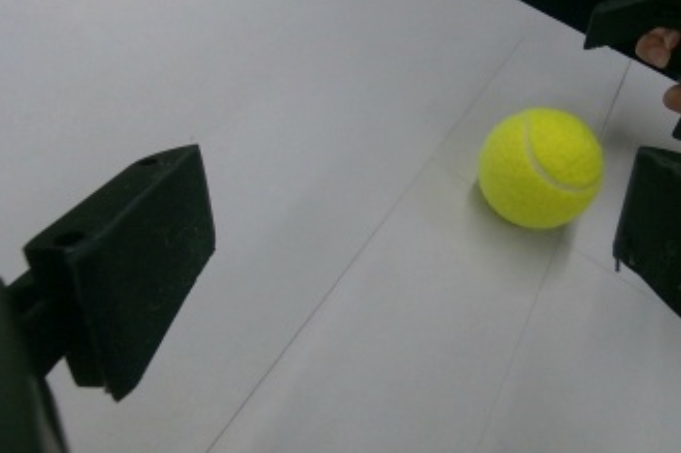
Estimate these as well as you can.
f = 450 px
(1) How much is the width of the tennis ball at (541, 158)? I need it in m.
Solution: 0.061 m
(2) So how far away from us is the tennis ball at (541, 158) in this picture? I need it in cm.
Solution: 22.2 cm
